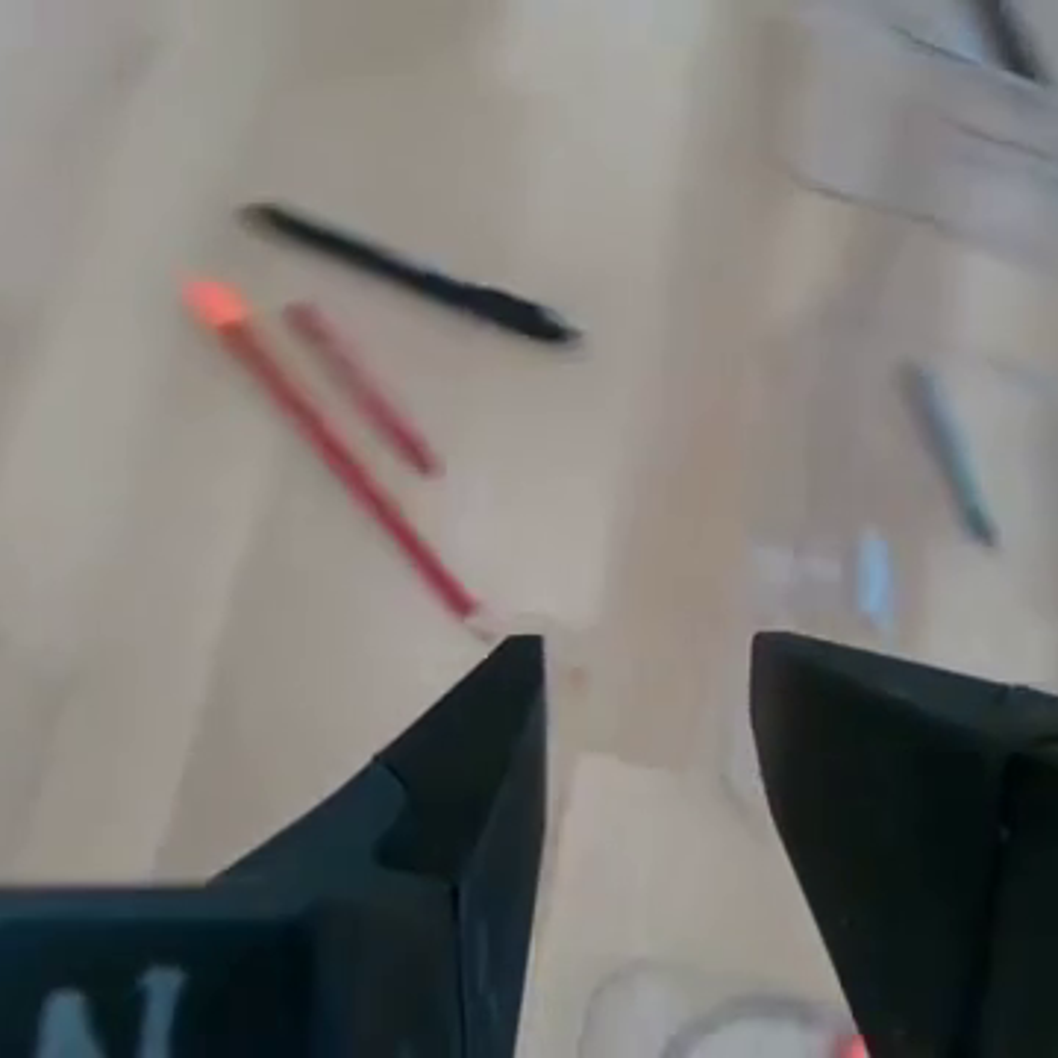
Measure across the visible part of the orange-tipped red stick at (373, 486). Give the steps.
Actual size ≈ 17.3 cm
Endpoints: (197, 284), (478, 608)
Apparent size = √((478 − 197)² + (608 − 284)²) = 429 px
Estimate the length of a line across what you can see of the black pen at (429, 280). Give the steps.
Actual size ≈ 14.7 cm
Endpoints: (246, 208), (574, 337)
Apparent size = √((574 − 246)² + (337 − 208)²) = 352 px
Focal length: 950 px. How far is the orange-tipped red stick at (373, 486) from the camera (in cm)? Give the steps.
Depth = focal length × actual size ÷ apparent size = 950 × 17.3 ÷ 429 = 38.3 cm
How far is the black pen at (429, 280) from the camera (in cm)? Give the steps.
Depth = focal length × actual size ÷ apparent size = 950 × 14.7 ÷ 352 = 39.7 cm
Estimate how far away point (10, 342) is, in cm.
36.3
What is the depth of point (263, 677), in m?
0.35
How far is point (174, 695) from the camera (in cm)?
34.7
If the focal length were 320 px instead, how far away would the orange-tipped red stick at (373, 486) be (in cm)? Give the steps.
Depth = focal length × actual size ÷ apparent size = 320 × 17.3 ÷ 429 = 12.9 cm
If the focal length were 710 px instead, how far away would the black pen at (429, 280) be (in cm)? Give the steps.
Depth = focal length × actual size ÷ apparent size = 710 × 14.7 ÷ 352 = 29.7 cm
